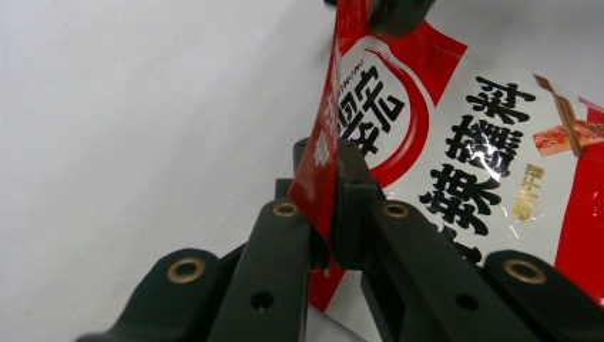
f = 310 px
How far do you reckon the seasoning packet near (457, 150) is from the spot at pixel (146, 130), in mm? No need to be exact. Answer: ~137 mm.
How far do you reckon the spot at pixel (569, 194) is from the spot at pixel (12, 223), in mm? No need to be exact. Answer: ~212 mm.
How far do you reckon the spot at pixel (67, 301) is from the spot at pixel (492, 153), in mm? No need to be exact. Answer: ~171 mm.
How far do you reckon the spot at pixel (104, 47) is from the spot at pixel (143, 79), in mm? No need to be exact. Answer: ~32 mm.
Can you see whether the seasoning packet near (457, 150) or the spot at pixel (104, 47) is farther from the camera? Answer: The spot at pixel (104, 47).
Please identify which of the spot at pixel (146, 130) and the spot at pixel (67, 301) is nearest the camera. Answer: The spot at pixel (67, 301).
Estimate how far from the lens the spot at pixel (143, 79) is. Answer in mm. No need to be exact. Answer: ~151 mm.
